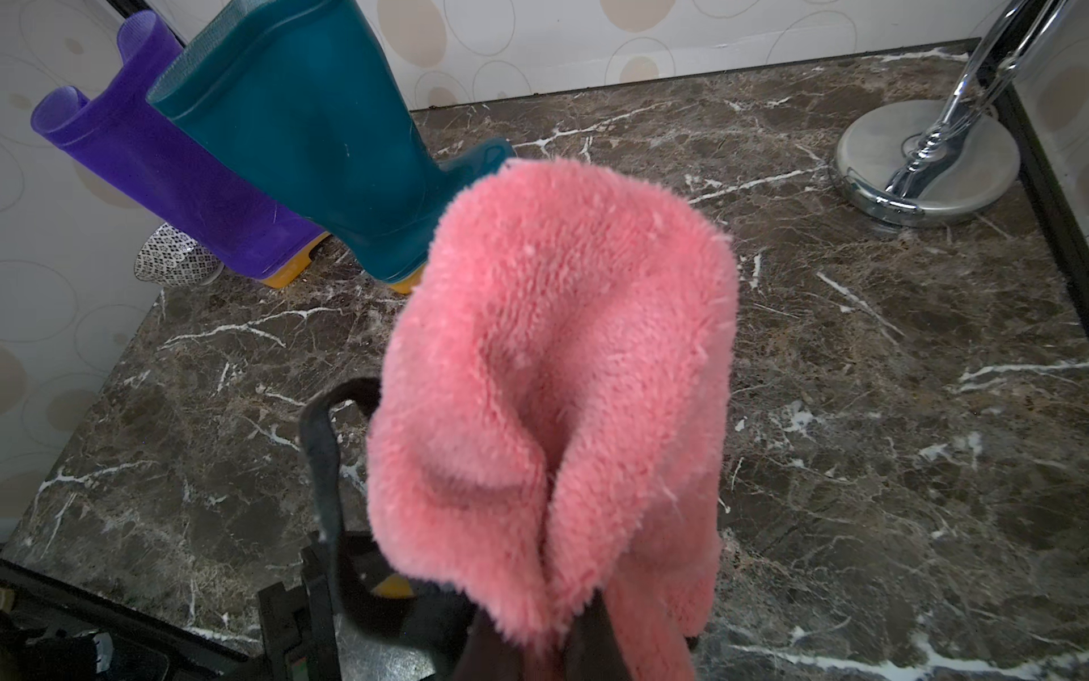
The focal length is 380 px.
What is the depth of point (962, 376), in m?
0.31
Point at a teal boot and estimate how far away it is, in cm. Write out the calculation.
Location: (277, 88)
Opposite edges: (274, 198), (383, 54)
Size in pixels = √((383 − 274)² + (198 − 54)²) = 181 px
Physical size ≈ 15.0 cm
Distance from the camera = focal length × physical size / size in pixels = 380 × 15.0 / 181 = 31.5 cm
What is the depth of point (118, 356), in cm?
61.7
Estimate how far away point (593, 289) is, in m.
0.07
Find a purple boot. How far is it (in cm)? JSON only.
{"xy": [111, 133], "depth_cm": 31.9}
